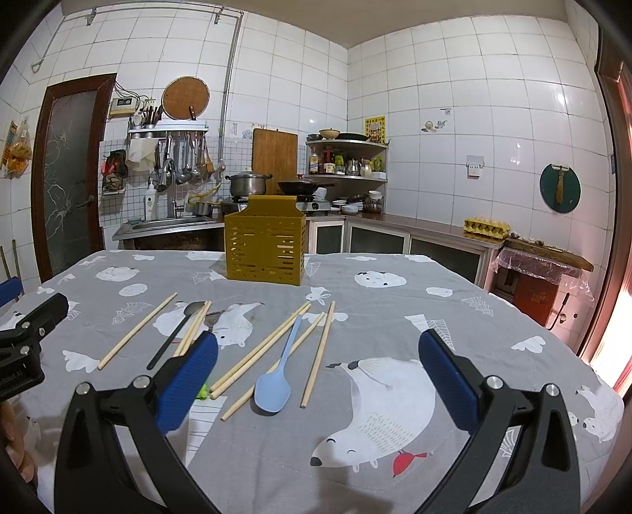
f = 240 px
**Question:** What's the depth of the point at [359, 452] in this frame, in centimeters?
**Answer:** 13.9 centimeters

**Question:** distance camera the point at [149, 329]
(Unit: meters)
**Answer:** 0.266 meters

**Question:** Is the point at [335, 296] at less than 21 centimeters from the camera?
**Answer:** no

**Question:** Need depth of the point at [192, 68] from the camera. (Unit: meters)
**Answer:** 1.238 meters

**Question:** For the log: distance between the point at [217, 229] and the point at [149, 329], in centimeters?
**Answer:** 108.5 centimeters

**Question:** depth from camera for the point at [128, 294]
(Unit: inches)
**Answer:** 13.7 inches

